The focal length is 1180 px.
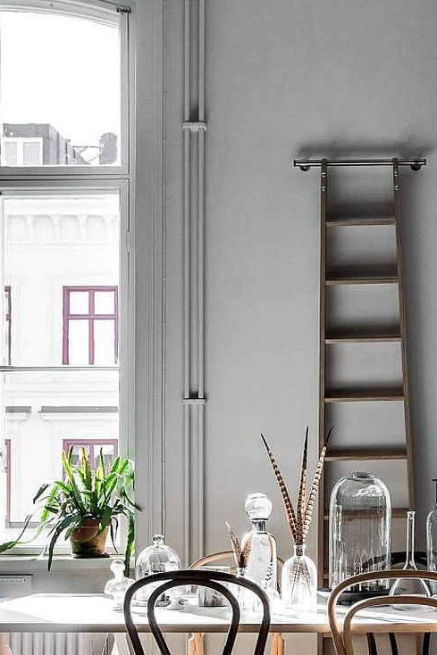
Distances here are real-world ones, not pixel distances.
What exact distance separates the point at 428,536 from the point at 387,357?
1.02 metres

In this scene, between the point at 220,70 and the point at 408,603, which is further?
the point at 220,70

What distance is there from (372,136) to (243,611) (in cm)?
219

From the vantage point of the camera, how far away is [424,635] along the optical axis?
14.4ft

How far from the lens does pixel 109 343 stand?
5489 millimetres

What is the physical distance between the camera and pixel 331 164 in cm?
488

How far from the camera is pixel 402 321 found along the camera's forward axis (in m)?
4.79

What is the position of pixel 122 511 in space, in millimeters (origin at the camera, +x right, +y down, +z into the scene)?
(-405, 790, 5044)

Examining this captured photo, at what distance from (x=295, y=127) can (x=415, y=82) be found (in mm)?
537

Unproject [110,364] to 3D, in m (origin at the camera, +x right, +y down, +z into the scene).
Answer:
(-0.49, 0.17, 5.46)

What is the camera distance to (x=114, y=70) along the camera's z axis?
221 inches

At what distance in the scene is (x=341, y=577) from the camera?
4.18 m

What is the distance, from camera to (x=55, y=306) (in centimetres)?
552

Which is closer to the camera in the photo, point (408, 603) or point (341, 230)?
point (408, 603)

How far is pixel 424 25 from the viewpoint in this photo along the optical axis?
193 inches

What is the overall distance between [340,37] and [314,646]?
253 cm

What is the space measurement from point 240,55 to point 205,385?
1.39 metres

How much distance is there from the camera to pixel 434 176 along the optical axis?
4868 mm

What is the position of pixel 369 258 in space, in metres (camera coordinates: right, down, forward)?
(0.63, -0.29, 4.89)

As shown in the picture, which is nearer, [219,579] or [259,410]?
[219,579]

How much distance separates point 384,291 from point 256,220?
2.01ft
